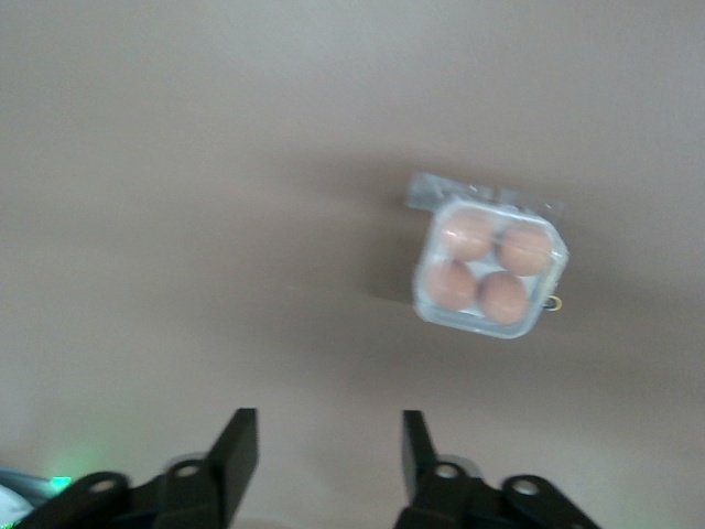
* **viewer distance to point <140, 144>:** 14.3 in
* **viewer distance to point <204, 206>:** 15.1 in
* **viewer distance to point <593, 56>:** 12.5 in
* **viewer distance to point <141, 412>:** 19.3 in
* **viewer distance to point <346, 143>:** 14.0 in
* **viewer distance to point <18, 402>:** 19.5 in
